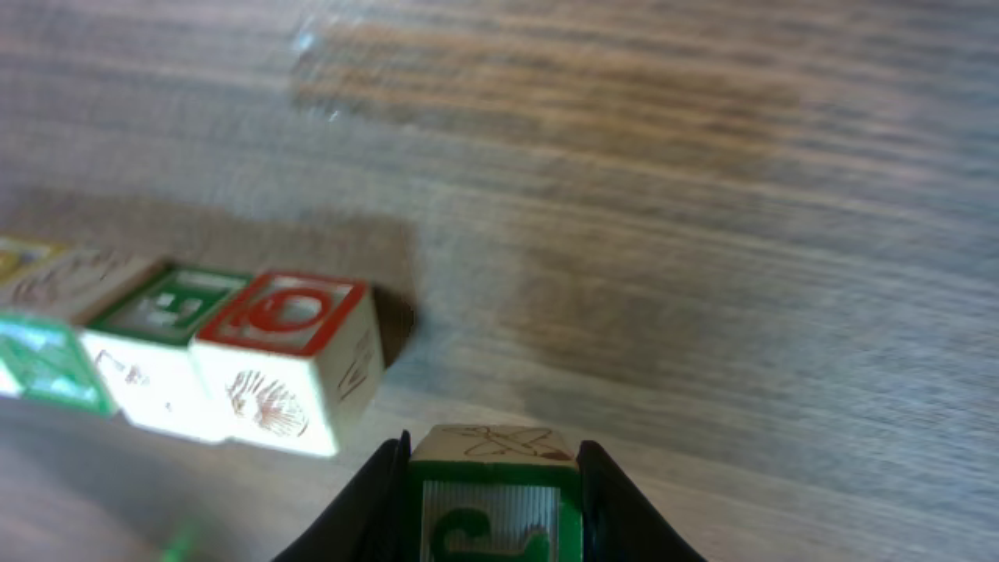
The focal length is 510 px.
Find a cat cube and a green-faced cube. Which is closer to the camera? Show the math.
Cat cube: at (60, 286), depth: about 12.1 cm
Green-faced cube: at (494, 498), depth: about 7.7 cm
Compare the depths: 7.7 < 12.1
Closer to the camera: green-faced cube
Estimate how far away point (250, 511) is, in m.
0.20
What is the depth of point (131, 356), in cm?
11.1
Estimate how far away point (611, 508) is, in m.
0.07
